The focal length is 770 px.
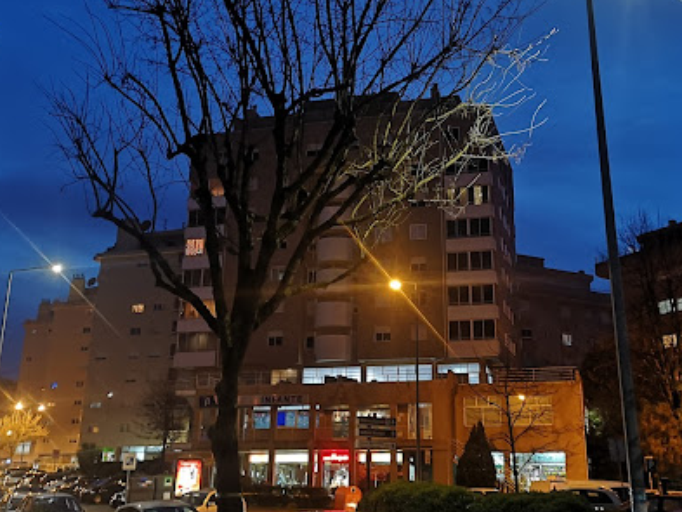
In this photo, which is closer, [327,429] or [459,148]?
[459,148]

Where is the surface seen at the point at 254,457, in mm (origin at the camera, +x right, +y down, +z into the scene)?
(-6070, 14118, 56232)

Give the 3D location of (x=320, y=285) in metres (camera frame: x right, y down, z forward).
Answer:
(-0.31, 0.44, 12.09)

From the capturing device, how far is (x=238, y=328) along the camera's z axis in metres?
11.7

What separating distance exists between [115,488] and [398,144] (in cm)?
4296

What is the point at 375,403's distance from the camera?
5151 centimetres

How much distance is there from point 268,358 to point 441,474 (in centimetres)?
2140

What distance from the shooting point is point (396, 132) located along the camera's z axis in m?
12.1

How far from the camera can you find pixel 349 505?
1170 inches

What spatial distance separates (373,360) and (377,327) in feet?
9.59

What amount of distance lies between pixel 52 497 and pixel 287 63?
1920cm

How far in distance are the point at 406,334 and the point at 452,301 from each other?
4.40 metres

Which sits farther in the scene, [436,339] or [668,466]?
[436,339]

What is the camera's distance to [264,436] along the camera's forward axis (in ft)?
182

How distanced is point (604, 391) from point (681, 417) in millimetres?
25024

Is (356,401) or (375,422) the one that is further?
(356,401)

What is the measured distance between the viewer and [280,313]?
65.5 metres

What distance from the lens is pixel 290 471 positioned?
5480 centimetres

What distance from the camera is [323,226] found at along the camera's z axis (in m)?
12.6

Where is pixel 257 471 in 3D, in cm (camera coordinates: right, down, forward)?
(-579, 1501, 5598)

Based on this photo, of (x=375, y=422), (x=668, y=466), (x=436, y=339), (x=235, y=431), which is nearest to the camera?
(x=235, y=431)

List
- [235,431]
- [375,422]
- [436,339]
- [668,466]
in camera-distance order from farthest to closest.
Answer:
[436,339]
[668,466]
[375,422]
[235,431]

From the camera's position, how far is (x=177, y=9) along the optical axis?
11.5m
